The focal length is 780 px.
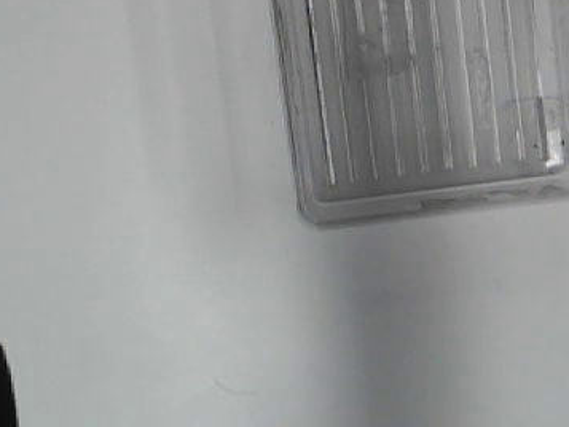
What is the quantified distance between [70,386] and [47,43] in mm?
154

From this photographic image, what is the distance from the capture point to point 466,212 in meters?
0.357

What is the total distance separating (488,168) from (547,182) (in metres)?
0.028

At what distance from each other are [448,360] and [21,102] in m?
0.225

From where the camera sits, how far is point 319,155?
1.161ft

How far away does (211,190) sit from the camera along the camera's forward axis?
0.356 m

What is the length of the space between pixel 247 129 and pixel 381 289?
0.312 feet

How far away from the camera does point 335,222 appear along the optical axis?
357mm

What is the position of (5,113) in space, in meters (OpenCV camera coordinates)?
(-0.123, -0.044, 0.352)

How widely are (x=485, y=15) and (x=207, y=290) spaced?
0.578 feet

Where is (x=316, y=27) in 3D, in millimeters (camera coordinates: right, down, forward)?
(14, -83, 348)

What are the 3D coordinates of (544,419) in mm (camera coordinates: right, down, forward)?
(120, 95, 366)

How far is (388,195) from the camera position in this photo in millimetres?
355

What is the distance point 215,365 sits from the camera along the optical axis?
14.34 inches

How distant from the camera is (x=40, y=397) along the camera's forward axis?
366 mm

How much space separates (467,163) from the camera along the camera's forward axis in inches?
13.94

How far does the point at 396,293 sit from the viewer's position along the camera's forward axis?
1.184 feet

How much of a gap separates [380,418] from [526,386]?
0.228 feet
